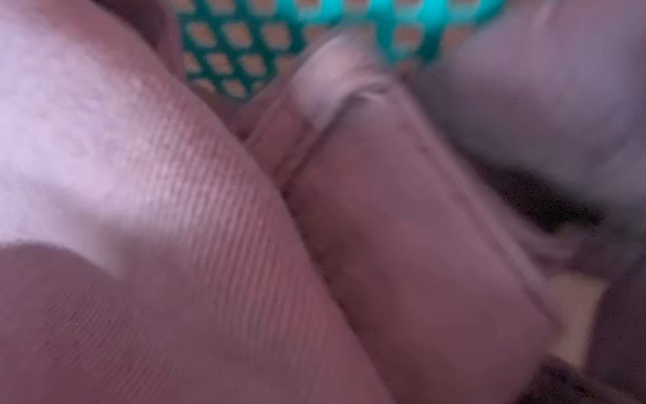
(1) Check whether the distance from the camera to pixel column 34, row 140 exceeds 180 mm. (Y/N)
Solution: N.
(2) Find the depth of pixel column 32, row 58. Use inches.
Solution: The depth is 2.7 in.
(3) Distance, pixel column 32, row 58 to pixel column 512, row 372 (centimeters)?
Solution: approx 9.8 cm
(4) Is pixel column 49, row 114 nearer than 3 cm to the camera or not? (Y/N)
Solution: N.
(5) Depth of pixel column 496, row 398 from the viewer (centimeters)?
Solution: 8.3 cm, roughly.
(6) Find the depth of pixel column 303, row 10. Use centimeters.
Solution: Roughly 11.2 cm from the viewpoint.
